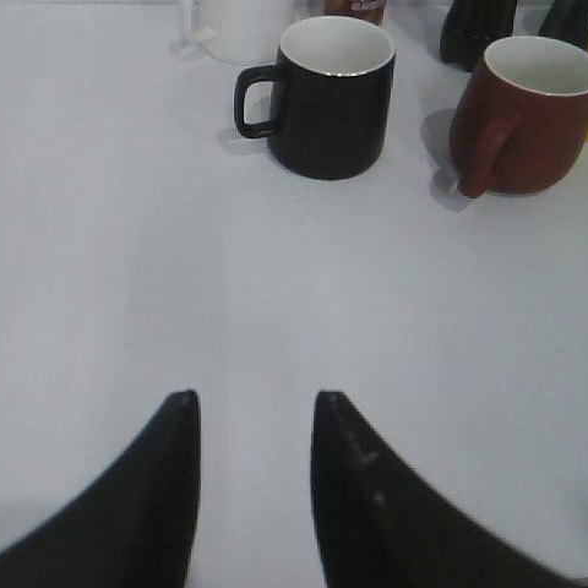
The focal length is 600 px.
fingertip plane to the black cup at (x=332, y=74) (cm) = 30.4
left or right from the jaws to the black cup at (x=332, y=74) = right
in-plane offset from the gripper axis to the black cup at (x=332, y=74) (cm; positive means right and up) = [5.3, 5.6]
